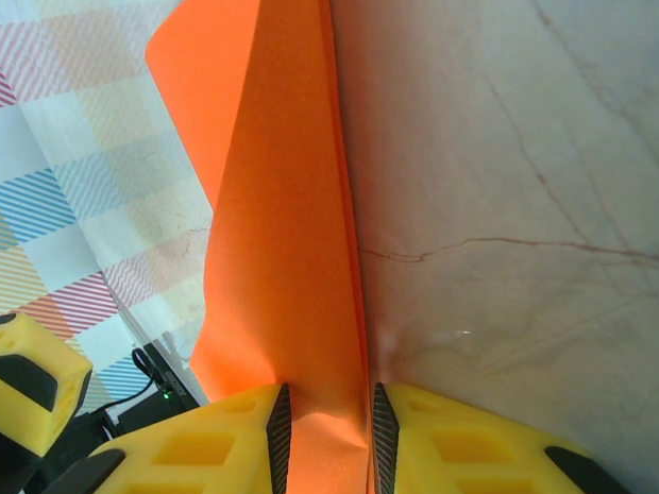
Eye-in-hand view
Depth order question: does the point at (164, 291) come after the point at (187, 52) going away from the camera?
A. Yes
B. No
A
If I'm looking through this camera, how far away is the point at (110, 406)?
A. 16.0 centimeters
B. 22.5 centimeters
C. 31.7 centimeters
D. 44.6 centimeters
D
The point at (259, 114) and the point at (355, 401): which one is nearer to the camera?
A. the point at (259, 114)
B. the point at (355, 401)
A
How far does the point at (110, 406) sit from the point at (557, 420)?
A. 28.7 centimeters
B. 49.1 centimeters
B
